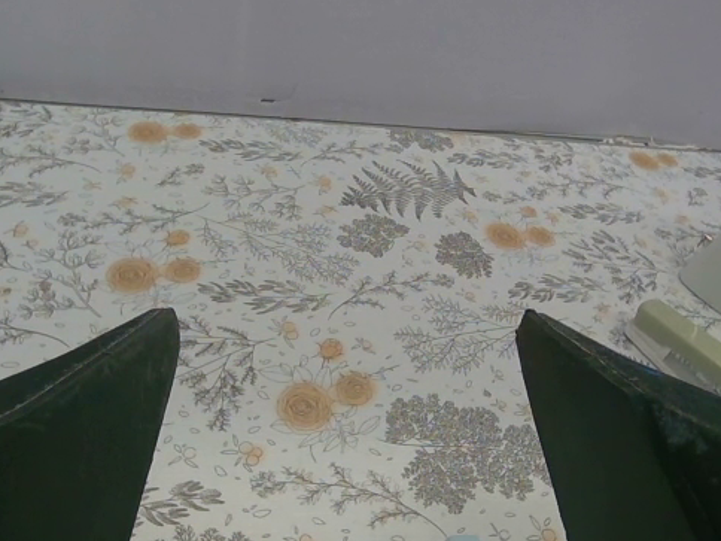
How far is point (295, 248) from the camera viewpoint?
532mm

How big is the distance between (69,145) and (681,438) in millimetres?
615

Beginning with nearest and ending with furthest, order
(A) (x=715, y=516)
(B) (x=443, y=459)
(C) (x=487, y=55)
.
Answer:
(A) (x=715, y=516), (B) (x=443, y=459), (C) (x=487, y=55)

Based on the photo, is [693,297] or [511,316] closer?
[511,316]

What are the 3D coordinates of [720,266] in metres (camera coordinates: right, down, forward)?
(0.348, -0.004, 0.564)

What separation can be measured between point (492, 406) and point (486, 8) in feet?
1.45

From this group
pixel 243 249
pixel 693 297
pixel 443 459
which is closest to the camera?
pixel 443 459

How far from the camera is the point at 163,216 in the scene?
529mm

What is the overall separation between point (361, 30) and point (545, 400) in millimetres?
589

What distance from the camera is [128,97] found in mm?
651

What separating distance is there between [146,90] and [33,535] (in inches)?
25.38

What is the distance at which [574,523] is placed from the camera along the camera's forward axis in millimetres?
117

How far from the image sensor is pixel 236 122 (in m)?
0.65

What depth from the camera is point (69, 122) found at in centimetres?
59.6

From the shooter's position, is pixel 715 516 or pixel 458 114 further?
pixel 458 114

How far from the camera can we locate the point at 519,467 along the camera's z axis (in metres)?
0.42

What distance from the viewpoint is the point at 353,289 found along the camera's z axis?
1.673 ft

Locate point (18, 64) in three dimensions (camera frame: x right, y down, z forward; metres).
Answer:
(-0.363, -0.219, 0.606)

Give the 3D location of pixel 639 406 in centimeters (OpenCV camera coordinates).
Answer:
(4.3, 2.1, 9.0)

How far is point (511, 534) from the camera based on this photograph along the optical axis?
1.278ft

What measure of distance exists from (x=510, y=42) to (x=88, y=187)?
48.9cm

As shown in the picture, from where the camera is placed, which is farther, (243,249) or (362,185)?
(362,185)

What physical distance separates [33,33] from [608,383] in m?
0.67
